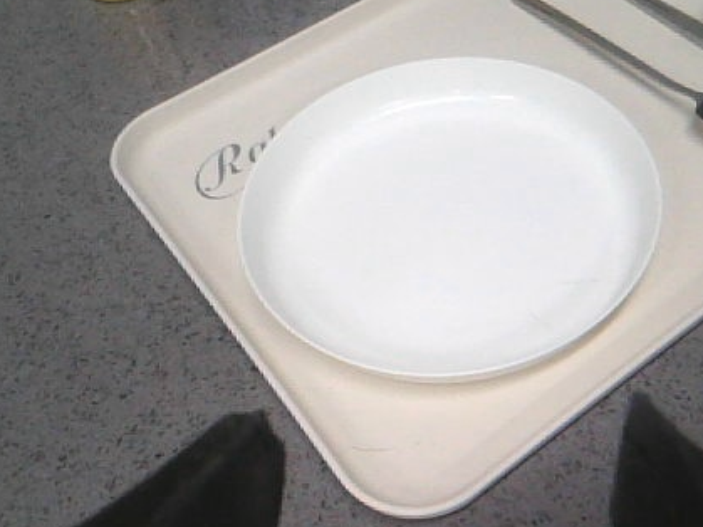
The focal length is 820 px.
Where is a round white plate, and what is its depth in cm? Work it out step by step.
Pixel: (452, 213)
Opposite edges: (240, 219), (658, 219)
Apparent size = 658 - 240 = 418 px
Real size ≈ 18.2 cm
Depth = focal length · real size / apparent size = 820 · 18.2 / 418 = 35.7 cm
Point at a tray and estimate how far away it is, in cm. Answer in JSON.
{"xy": [415, 448], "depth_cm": 31.2}
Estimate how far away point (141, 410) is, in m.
0.33
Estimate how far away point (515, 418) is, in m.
0.32
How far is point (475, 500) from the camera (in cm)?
29.9
